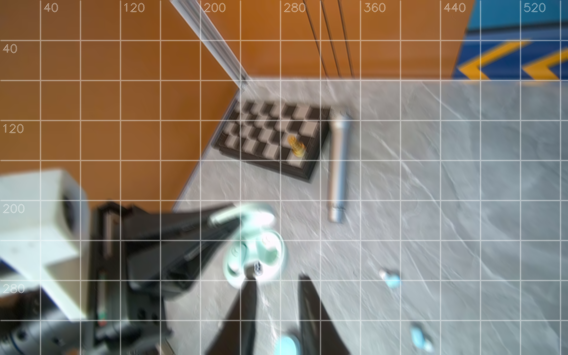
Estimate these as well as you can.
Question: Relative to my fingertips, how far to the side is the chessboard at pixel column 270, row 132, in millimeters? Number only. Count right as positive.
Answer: -13

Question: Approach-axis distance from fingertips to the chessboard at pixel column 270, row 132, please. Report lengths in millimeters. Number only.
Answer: 424

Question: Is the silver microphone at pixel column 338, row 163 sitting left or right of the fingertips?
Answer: right

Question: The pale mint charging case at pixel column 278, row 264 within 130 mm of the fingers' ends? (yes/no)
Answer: yes

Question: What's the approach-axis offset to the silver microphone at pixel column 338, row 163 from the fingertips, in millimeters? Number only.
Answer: 292

